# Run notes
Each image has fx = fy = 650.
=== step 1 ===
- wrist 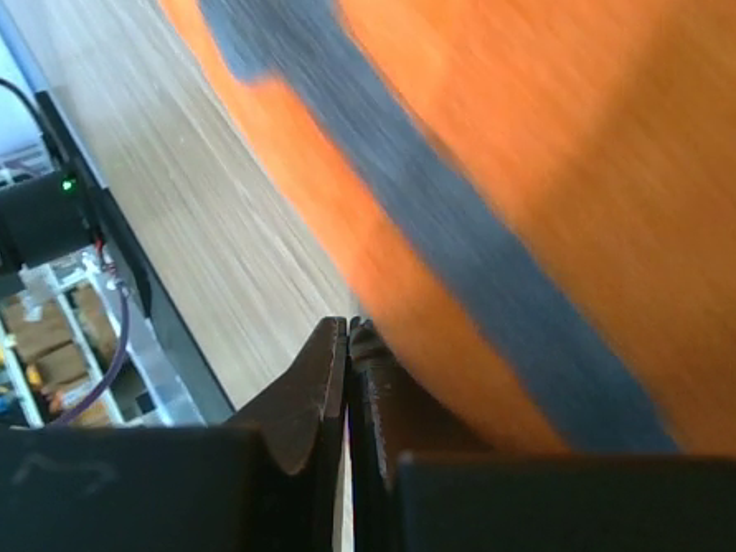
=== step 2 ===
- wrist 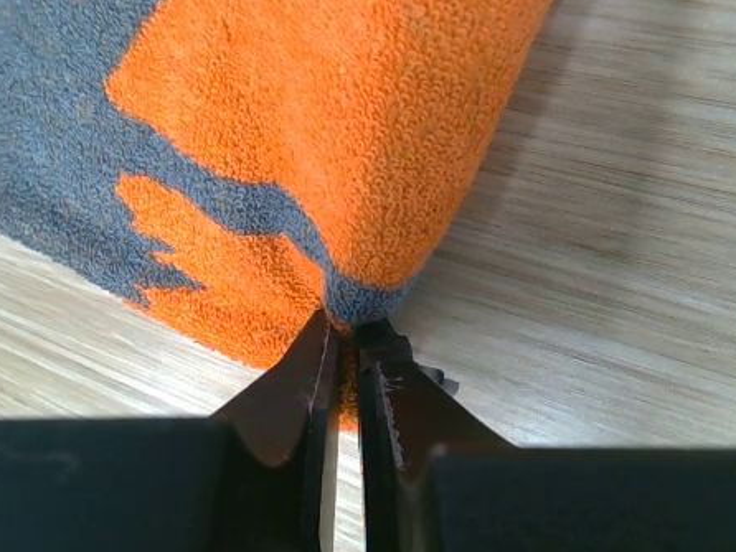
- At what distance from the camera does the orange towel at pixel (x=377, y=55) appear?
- 0.103 metres
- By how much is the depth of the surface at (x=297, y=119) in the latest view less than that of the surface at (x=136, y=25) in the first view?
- 0.092 metres
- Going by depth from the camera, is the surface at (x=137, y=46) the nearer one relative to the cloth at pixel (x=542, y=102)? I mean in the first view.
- No
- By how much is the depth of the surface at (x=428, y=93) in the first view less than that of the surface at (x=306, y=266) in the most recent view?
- 0.048 metres
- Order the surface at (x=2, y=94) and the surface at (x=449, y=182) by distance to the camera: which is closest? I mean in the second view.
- The surface at (x=449, y=182)
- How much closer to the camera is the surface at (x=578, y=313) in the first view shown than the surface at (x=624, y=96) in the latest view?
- 0.020 metres
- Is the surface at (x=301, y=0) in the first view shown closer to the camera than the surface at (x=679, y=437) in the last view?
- Yes
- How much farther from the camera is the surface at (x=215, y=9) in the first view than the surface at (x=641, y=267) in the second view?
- 0.021 metres
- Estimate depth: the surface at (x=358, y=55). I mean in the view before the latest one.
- 0.099 metres
